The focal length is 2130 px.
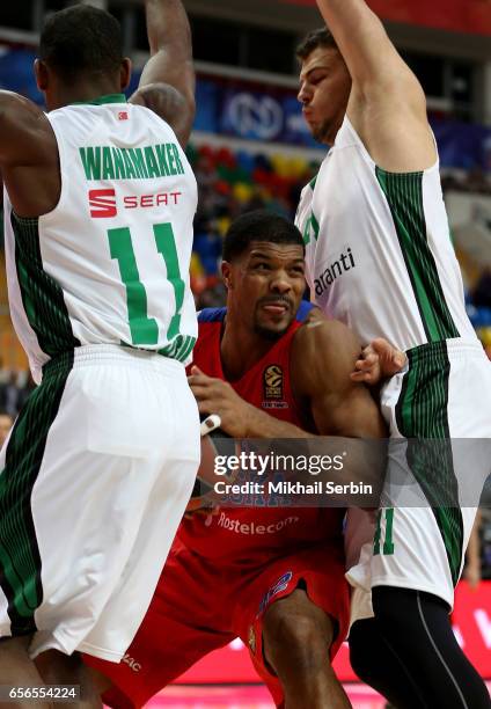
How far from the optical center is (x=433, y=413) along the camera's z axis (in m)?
6.40

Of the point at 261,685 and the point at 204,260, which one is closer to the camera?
the point at 261,685

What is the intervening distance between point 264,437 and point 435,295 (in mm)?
711

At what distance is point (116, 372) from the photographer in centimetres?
568

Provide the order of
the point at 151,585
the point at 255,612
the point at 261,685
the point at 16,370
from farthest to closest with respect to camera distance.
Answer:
1. the point at 16,370
2. the point at 261,685
3. the point at 255,612
4. the point at 151,585

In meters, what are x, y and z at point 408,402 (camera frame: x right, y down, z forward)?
(0.49, 0.15, 6.44)

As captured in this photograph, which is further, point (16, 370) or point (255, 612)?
point (16, 370)

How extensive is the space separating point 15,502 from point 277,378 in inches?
66.7

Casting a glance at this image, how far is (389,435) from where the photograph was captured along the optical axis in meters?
6.52

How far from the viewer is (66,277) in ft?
19.0

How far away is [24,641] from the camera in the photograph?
555cm

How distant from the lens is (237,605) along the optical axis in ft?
23.7

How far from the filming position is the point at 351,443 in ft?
21.3

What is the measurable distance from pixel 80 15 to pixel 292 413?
157 cm

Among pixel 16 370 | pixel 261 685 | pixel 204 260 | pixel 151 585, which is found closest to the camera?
pixel 151 585

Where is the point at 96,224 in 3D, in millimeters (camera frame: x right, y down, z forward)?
(-407, -356, 5824)

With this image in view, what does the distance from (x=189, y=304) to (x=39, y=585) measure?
116cm

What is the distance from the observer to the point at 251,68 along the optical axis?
34031 mm

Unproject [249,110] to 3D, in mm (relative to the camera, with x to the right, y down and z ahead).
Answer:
(61, -3682, 32187)

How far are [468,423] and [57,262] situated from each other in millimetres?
1428

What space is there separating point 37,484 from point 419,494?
1302mm

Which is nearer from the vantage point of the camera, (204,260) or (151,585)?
(151,585)

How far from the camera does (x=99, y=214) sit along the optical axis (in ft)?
19.2
